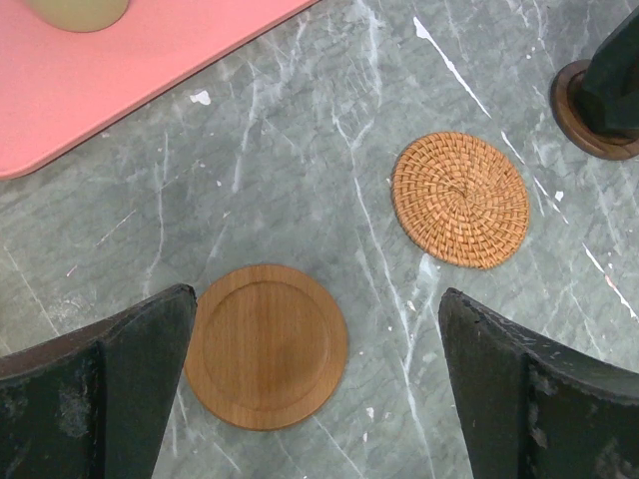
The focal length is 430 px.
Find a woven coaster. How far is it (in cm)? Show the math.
Pixel: (458, 185)
Endpoints: (393, 176), (527, 221)
Apparent span = sqrt((527 - 393)**2 + (221 - 176)**2) = 141 px
Physical span ~ 9.8 cm
Depth = focal length * physical span / apparent span = 430 * 9.8 / 141 = 29.9 cm
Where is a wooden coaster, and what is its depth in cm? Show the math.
Pixel: (264, 366)
Endpoints: (251, 428), (286, 267)
Apparent span = sqrt((286 - 251)**2 + (428 - 267)**2) = 165 px
Physical span ~ 8.8 cm
Depth = focal length * physical span / apparent span = 430 * 8.8 / 165 = 22.9 cm
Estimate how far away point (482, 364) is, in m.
0.10
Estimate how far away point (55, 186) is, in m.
0.25
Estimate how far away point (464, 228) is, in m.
0.28
